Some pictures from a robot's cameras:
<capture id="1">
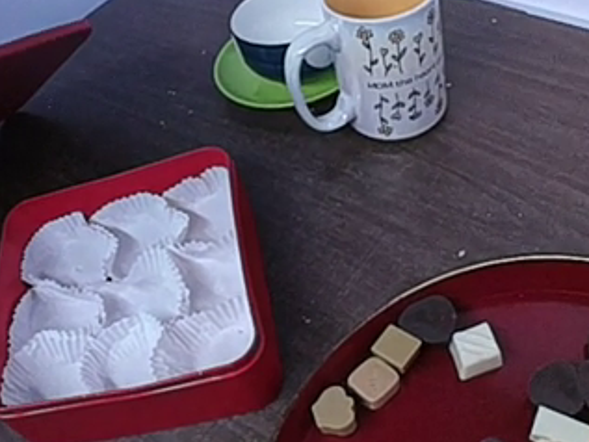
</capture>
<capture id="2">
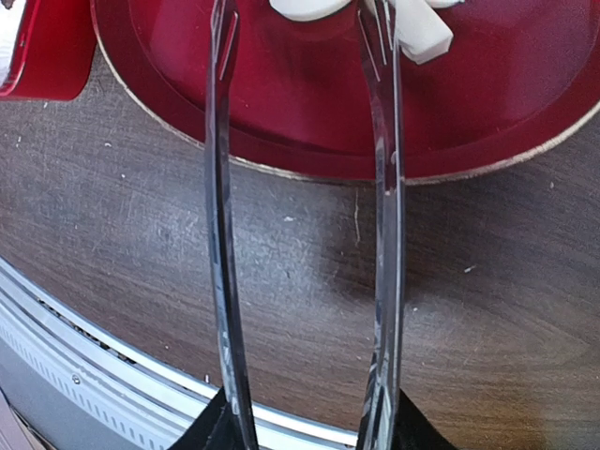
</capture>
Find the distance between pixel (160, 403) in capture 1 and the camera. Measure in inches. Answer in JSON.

{"value_in": 13.9}

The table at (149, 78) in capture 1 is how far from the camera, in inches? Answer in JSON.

{"value_in": 25.0}

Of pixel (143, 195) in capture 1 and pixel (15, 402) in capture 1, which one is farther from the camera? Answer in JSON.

{"value": "pixel (143, 195) in capture 1"}

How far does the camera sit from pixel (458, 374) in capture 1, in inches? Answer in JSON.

{"value_in": 14.3}

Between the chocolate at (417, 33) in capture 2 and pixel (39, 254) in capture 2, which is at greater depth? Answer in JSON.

{"value": "pixel (39, 254) in capture 2"}

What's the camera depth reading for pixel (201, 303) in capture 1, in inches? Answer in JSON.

{"value_in": 16.2}

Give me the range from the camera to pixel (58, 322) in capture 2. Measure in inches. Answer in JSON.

{"value_in": 8.4}

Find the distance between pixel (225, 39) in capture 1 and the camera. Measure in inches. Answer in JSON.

{"value_in": 25.7}

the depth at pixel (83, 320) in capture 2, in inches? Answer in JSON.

{"value_in": 7.9}

